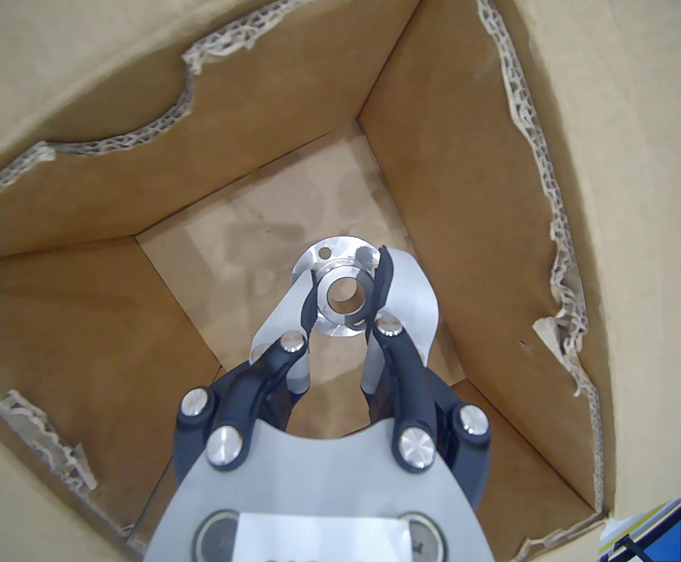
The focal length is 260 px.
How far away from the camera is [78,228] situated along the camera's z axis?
14.1cm

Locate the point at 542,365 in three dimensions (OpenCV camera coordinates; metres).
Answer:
(0.108, 0.048, 0.121)

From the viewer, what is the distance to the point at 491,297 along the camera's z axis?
142mm

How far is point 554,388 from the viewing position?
120 mm

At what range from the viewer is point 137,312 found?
183mm

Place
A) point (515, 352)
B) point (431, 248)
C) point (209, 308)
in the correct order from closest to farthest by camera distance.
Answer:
point (515, 352) < point (431, 248) < point (209, 308)

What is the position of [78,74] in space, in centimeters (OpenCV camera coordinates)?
(-6.9, -5.4, 6.3)

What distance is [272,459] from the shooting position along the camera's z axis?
0.191 ft

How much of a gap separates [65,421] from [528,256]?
0.721 feet

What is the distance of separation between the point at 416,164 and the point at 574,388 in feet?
0.467

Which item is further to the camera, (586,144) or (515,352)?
(515,352)

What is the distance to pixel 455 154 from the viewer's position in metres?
0.115

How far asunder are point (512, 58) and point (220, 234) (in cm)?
21.8

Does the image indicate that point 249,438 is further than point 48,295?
No

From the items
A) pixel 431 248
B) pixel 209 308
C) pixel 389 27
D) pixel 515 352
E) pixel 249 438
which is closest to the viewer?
pixel 249 438

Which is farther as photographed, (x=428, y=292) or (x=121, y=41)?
(x=428, y=292)

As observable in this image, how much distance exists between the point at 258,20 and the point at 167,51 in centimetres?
2.7

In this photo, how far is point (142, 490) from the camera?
0.127m

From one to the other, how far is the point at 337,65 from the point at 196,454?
14.6 cm

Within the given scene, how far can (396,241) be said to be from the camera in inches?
9.18

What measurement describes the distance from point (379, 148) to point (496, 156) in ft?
0.387

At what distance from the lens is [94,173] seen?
0.098m

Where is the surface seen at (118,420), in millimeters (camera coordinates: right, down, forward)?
(-117, 83, 134)
